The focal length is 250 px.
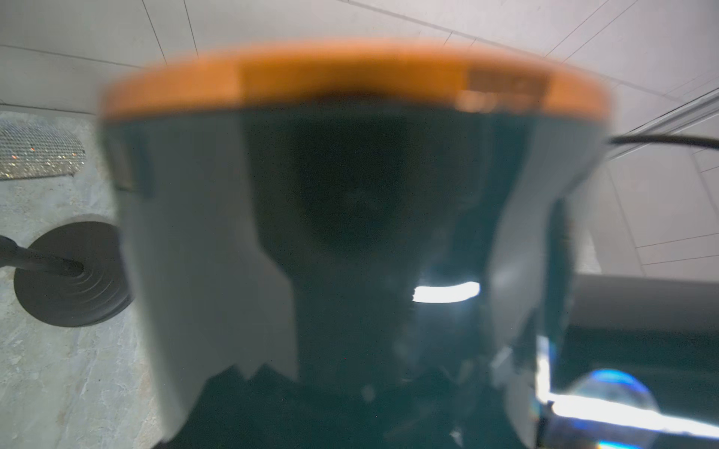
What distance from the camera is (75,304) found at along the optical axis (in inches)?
10.53

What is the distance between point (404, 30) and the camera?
316 millimetres

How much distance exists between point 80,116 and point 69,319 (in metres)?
0.235

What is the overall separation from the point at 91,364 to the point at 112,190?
183 mm

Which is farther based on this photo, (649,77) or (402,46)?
(649,77)

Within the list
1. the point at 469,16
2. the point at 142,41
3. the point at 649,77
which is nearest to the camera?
the point at 142,41

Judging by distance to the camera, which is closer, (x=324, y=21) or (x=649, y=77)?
(x=324, y=21)

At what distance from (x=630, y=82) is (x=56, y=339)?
0.840 meters

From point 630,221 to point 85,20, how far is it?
99.8cm

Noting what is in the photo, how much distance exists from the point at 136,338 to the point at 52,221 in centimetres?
15.9

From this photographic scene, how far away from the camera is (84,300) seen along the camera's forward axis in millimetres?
271

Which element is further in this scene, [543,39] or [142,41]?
[543,39]

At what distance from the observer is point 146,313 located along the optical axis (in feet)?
0.745

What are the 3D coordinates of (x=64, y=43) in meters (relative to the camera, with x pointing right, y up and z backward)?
(-0.293, 0.185, -0.258)

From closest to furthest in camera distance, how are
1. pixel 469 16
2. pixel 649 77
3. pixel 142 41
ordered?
pixel 142 41 → pixel 469 16 → pixel 649 77

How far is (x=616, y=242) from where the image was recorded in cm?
61.1

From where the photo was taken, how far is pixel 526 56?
0.354 m

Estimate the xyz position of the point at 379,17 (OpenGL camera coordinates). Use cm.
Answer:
(3.5, 24.5, -30.2)

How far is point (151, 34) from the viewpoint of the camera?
261 millimetres

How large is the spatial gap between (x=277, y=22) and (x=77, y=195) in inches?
11.96

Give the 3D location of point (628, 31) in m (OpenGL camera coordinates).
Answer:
(0.361, 0.247, -0.326)

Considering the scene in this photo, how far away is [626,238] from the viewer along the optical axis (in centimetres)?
59.7

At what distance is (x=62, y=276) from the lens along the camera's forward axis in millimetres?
264
